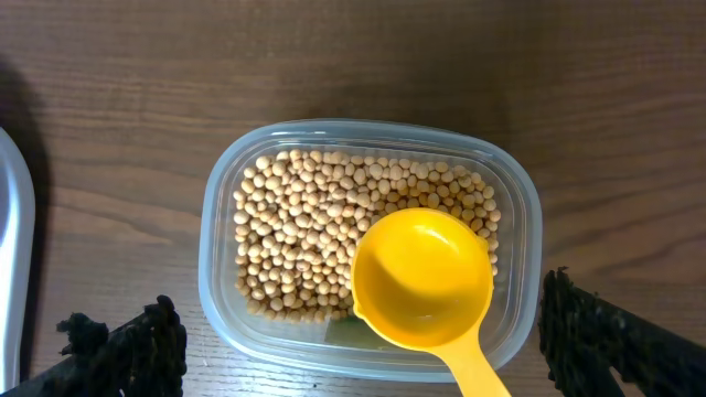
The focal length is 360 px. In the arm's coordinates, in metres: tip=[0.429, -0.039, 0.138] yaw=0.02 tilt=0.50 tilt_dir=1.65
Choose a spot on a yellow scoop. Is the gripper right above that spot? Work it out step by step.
Yellow scoop: at (423, 274)
Spot straight below the gripper: (355, 279)
Gap right in the picture ≈ 0.033 m
Gap up in the picture ≈ 0.002 m
Picture right, in the arm's axes = (cos(yaw), sin(yaw)) = (cos(0.02), sin(0.02)) = (1.000, 0.020)
Picture up, in the arm's axes = (-sin(yaw), cos(yaw)) = (-0.020, 1.000)
Move = gap right · picture right + gap up · picture up = 0.033 · (1.000, 0.020) + 0.002 · (-0.020, 1.000) = (0.033, 0.003) m
New position = tip + move = (0.429, -0.039) + (0.033, 0.003) = (0.462, -0.036) m
Distance to move = √(0.033² + 0.003²) = 0.033 m
Lined up (within 0.02 m)? 0.033 ≥ 0.02, so no
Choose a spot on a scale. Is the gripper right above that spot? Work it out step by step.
Scale: at (15, 181)
Spot straight below the gripper: (355, 279)
Gap right in the picture ≈ -0.223 m
Gap up in the picture ≈ 0.052 m
Picture right, in the arm's axes = (cos(yaw), sin(yaw)) = (cos(0.02), sin(0.02)) = (1.000, 0.020)
Picture up, in the arm's axes = (-sin(yaw), cos(yaw)) = (-0.020, 1.000)
Move = gap right · picture right + gap up · picture up = -0.223 · (1.000, 0.020) + 0.052 · (-0.020, 1.000) = (-0.224, 0.048) m
New position = tip + move = (0.429, -0.039) + (-0.224, 0.048) = (0.205, 0.009) m
Distance to move = √((-0.224)² + 0.048²) = 0.229 m
Lined up (within 0.02 m)? 0.229 ≥ 0.02, so no
